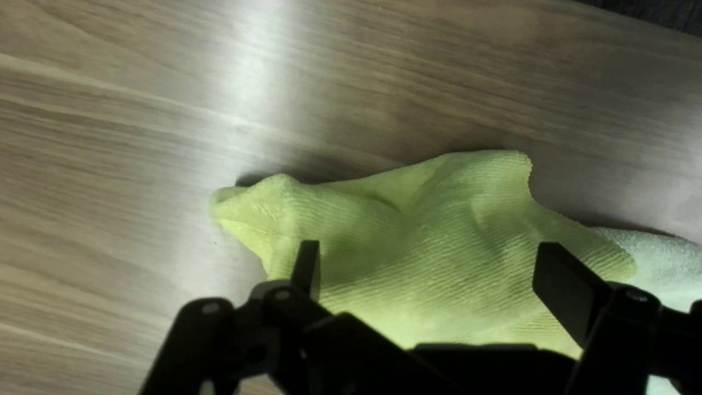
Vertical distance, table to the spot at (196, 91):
0.0 cm
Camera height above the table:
23.4 cm
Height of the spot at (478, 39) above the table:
0.0 cm
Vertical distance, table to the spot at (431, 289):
8.1 cm
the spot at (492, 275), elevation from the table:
7.5 cm
